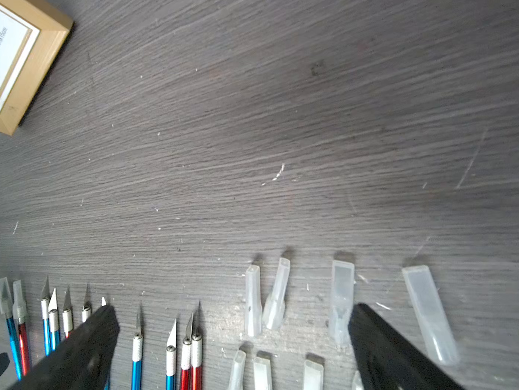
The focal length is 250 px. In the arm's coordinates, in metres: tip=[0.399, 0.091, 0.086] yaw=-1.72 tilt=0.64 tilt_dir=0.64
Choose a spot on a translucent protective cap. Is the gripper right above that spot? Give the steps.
Translucent protective cap: at (439, 341)
Going straight down, the gripper lands at: (293, 255)
Gap right in the picture ~ 0.075 m
Gap up in the picture ~ -0.029 m
Picture right, in the arm's axes = (cos(yaw), sin(yaw)) = (cos(-1.72), sin(-1.72)) = (-0.149, -0.989)
Picture up, in the arm's axes = (-sin(yaw), cos(yaw)) = (0.989, -0.149)
Move = gap right * picture right + gap up * picture up = 0.075 * (-0.149, -0.989) + (-0.029) * (0.989, -0.149) = (-0.040, -0.070) m
New position = tip + move = (0.399, 0.091) + (-0.040, -0.070) = (0.359, 0.021) m
Distance to move = sqrt((-0.040)**2 + (-0.070)**2) = 0.081 m
Lined up (within 0.02 m)? 0.081 >= 0.02, so no
